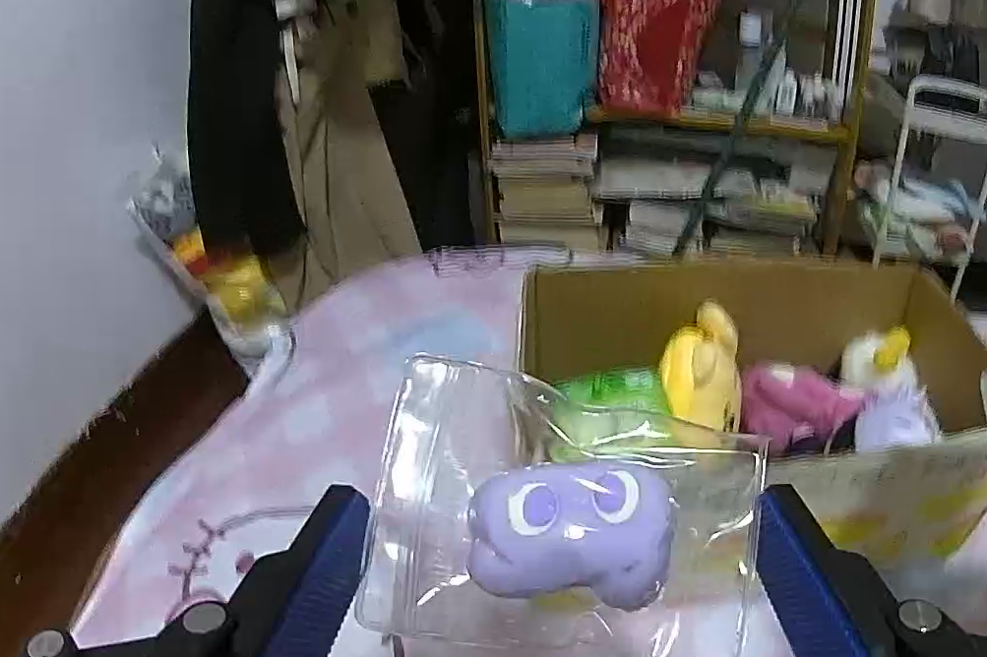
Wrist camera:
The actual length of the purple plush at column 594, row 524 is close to four centimetres.
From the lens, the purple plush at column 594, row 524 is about eleven centimetres away.
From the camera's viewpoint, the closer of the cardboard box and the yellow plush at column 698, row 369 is the cardboard box.
